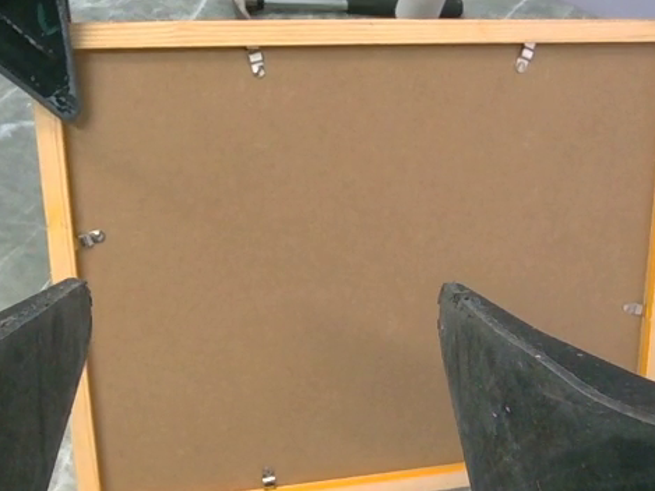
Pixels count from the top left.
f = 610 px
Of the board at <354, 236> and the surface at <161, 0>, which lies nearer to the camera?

board at <354, 236>

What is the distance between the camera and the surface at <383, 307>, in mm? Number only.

405

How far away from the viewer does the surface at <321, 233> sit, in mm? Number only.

383

